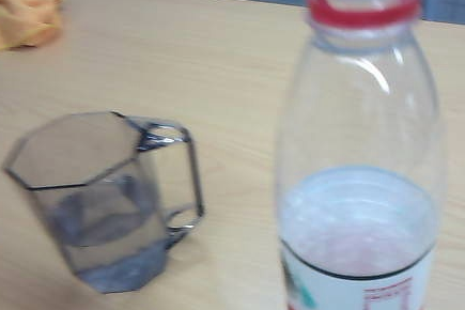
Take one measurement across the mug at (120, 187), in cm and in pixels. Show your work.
Actual span ≈ 11.4 cm
Edges: (71, 114), (167, 256)
Span in pixels = sqrt((167 - 71)^2 + (256 - 114)^2) = 171 px
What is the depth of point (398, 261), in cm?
17.3
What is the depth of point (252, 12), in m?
0.70
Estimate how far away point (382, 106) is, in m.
0.15
